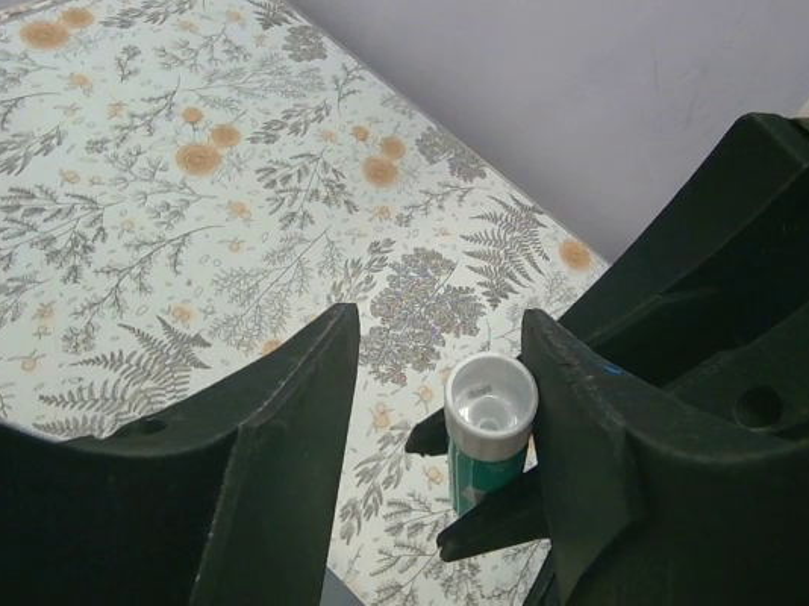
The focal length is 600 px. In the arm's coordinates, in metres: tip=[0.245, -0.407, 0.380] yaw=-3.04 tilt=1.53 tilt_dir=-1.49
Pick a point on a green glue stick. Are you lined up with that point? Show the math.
Green glue stick: at (491, 390)
Where the gripper would land if it went straight down: (256, 558)
Gap right in the image ≈ 0.006 m
Gap up in the image ≈ -0.025 m, after correcting for the viewing angle (in raw pixels, the point is above the landing spot)
Image right, in the arm's axes = (cos(yaw), sin(yaw)) = (cos(-3.04), sin(-3.04)) = (-0.995, -0.101)
Image up, in the arm's axes = (-sin(yaw), cos(yaw)) = (0.101, -0.995)
Move = gap right × image right + gap up × image up = 0.006 × (-0.995, -0.101) + (-0.025) × (0.101, -0.995) = (-0.008, 0.024) m
Target = tip + move = (0.245, -0.407) + (-0.008, 0.024) = (0.237, -0.383) m
Distance to move = √((-0.008)² + 0.024²) = 0.025 m
Lined up (within 0.02 m)? 0.025 ≥ 0.02, so no
